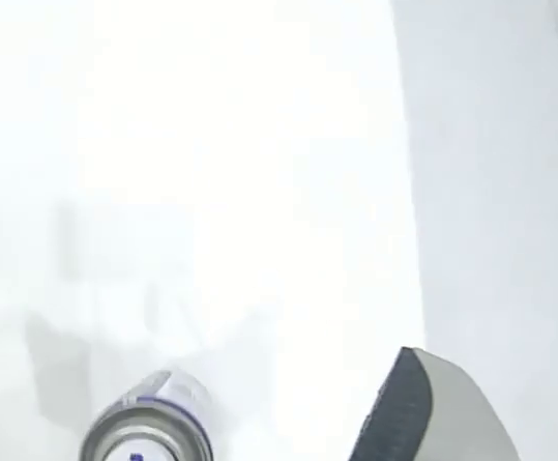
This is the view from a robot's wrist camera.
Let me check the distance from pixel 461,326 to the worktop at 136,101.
About 68.1 cm.
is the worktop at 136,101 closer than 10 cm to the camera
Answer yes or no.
No.
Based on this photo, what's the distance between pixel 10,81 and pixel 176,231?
About 11.2 cm.
